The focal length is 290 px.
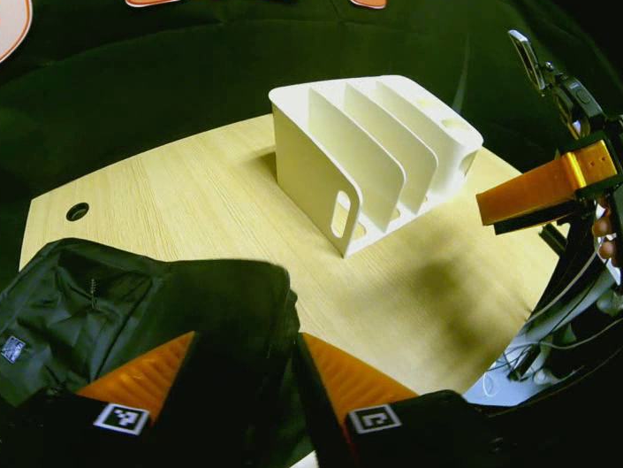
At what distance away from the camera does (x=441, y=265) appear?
0.442 m

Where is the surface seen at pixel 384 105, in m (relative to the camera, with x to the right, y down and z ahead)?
(0.168, -0.293, 0.521)

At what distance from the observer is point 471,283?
0.425 m

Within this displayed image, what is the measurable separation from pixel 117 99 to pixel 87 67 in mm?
111

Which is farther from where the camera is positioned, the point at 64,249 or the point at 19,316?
the point at 64,249

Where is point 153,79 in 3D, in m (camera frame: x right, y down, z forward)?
(-0.295, -0.360, 0.422)

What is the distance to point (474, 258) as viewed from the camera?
1.507 feet

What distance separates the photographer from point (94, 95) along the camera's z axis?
14.27 inches

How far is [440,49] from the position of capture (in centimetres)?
83.5

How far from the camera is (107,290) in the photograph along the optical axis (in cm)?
26.8

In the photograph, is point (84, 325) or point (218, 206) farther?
point (218, 206)

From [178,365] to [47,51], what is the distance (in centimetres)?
58.4

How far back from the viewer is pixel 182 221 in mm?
441

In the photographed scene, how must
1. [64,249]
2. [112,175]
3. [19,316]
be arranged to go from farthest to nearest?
[112,175] → [64,249] → [19,316]

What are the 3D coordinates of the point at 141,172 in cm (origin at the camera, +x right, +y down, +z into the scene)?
(-36.0, -15.3, 51.6)

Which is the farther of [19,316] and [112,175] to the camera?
[112,175]

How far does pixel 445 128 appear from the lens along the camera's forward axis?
0.450 m

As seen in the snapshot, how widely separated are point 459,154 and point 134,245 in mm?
599

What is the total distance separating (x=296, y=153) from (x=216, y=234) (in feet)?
0.630

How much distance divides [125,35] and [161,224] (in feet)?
1.374

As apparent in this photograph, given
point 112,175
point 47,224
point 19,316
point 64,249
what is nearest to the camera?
point 19,316

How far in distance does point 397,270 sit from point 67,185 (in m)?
0.726

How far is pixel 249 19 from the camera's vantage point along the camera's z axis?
0.423 meters
